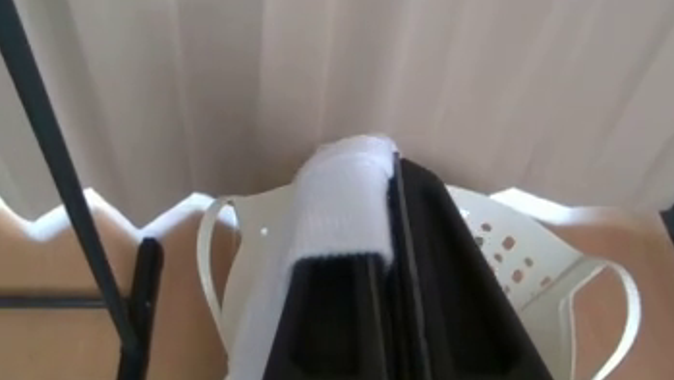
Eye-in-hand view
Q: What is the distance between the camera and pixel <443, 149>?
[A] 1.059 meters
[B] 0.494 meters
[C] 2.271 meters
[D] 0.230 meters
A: A
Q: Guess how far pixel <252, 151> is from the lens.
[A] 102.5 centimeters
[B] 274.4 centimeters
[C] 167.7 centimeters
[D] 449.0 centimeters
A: A
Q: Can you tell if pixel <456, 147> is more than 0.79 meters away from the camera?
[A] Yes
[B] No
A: A
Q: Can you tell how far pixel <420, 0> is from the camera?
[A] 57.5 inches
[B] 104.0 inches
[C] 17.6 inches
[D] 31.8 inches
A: D
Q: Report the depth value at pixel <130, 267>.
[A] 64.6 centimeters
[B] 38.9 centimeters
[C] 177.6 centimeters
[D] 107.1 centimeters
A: D
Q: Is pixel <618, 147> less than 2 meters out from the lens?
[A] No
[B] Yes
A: B
